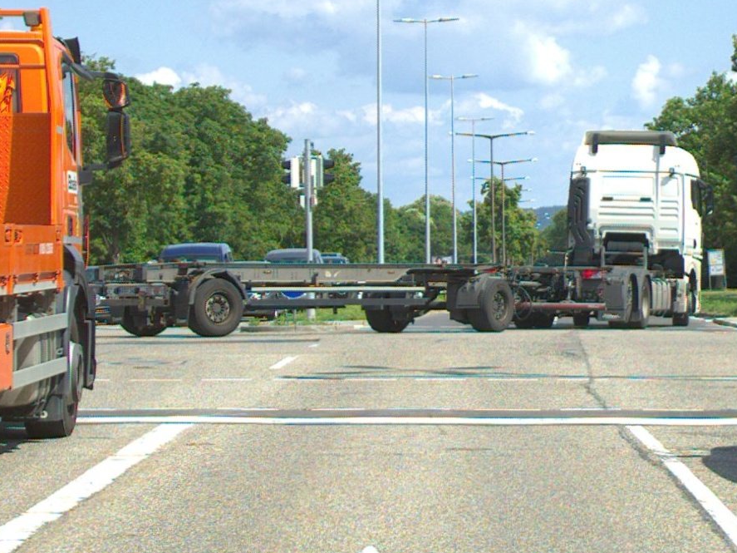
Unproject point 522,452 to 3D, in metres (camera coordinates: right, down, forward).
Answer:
(1.02, 1.16, 18.96)

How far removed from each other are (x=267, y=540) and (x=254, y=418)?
8163 mm

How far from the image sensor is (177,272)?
43490 mm

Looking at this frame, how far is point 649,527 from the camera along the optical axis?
1419cm

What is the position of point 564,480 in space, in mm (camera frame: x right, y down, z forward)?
(1178, 1212, 17061)

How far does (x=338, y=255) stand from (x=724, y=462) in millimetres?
26588

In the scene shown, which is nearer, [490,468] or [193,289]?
[490,468]

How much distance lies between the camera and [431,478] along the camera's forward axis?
17.1m

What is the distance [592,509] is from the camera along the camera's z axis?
15102mm

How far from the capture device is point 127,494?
1637 cm

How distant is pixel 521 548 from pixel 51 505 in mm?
3328

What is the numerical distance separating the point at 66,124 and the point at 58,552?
652 centimetres

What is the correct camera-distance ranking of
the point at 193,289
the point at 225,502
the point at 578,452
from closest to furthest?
the point at 225,502
the point at 578,452
the point at 193,289

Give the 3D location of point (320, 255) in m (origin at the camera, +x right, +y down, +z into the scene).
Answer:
(-0.74, -0.32, 44.39)

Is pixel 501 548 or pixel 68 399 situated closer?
pixel 501 548

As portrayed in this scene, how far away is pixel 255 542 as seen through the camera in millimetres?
13795

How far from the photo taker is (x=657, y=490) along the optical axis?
16175 millimetres

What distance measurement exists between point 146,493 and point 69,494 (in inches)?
17.3

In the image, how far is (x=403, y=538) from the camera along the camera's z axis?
13803 millimetres

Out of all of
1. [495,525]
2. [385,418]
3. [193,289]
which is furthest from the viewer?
[193,289]

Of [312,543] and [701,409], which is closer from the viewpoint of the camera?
[312,543]

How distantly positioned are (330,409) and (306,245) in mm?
20794

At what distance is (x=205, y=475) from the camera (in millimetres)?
17516
